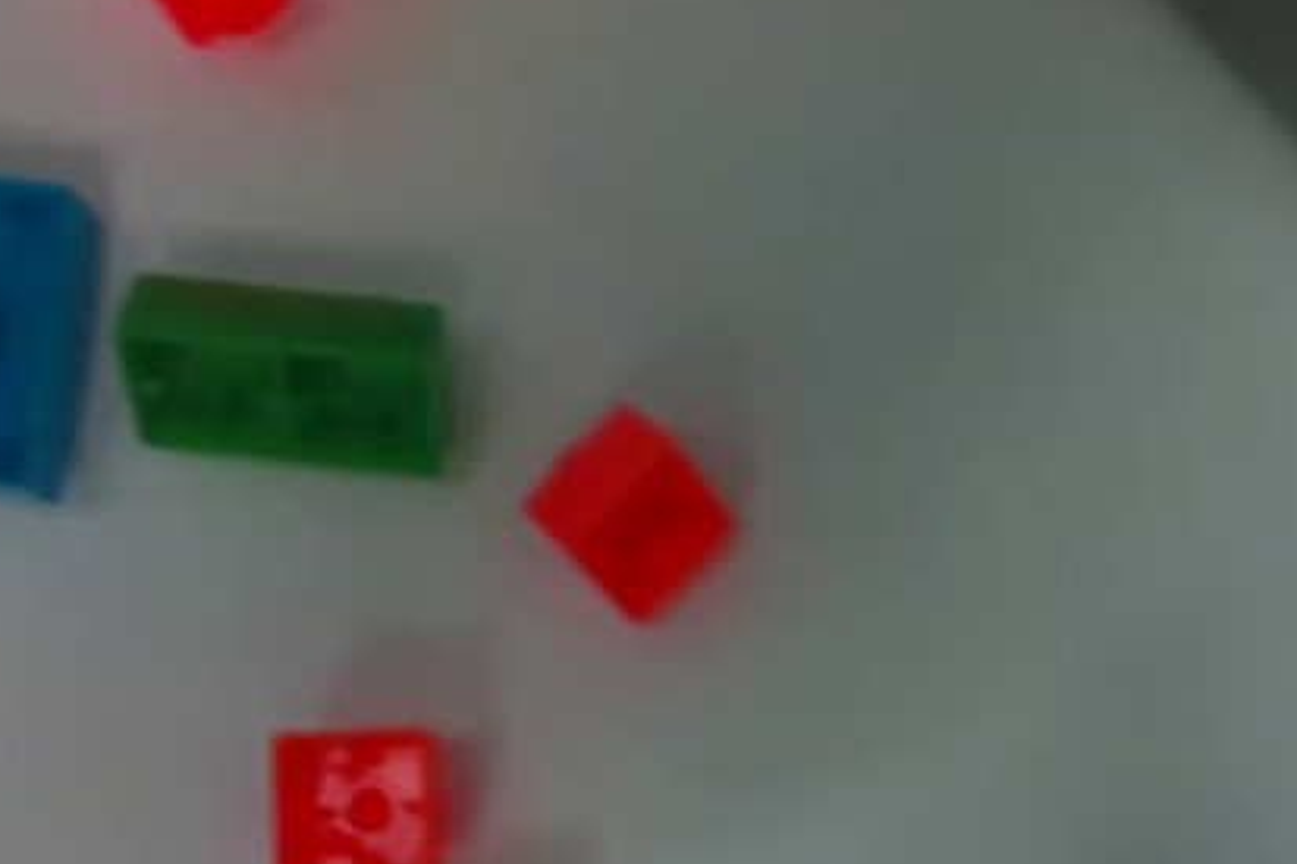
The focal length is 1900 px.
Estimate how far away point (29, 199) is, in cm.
19.7
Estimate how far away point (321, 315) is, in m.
0.196
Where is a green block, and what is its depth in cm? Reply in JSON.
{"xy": [240, 372], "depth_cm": 19.6}
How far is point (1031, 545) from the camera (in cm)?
20.6
